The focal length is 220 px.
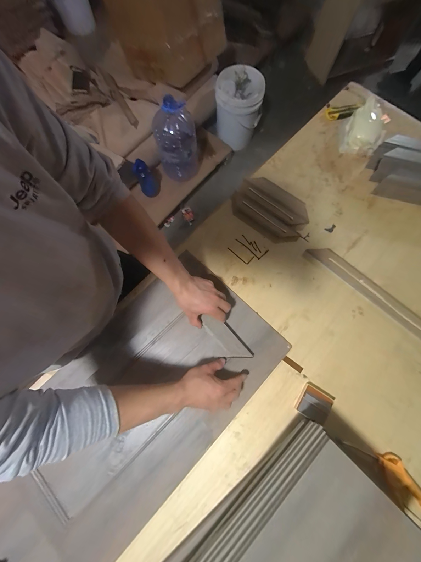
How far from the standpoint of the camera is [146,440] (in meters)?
0.477

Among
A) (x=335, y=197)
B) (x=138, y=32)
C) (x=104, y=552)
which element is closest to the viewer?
(x=104, y=552)

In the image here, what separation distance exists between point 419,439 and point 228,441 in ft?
1.412

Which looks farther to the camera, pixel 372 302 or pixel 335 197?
pixel 335 197

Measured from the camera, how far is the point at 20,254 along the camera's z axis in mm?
232

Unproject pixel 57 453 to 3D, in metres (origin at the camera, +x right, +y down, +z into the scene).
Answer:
(-0.200, 0.226, 0.288)

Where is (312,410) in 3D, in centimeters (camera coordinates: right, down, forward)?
(22.8, 28.9, 49.2)

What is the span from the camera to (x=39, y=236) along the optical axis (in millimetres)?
253

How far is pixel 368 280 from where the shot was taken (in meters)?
0.585

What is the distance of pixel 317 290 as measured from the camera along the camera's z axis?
580 mm

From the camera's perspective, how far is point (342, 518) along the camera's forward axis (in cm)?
36.6

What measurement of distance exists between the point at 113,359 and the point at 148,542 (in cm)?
37.3

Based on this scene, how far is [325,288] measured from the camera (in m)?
0.582

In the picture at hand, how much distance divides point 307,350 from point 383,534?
0.999ft

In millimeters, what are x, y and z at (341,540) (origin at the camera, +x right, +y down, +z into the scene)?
(209, 412, 350)

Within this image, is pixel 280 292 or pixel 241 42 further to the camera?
pixel 241 42

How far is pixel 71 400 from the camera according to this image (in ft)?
1.064

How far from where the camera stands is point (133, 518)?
449mm

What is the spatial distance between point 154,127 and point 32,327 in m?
1.239

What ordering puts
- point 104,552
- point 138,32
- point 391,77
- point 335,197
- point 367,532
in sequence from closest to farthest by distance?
point 367,532
point 104,552
point 335,197
point 138,32
point 391,77

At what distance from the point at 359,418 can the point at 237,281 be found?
422 mm

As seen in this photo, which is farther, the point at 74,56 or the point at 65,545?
the point at 74,56

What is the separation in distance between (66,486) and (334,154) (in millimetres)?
1098
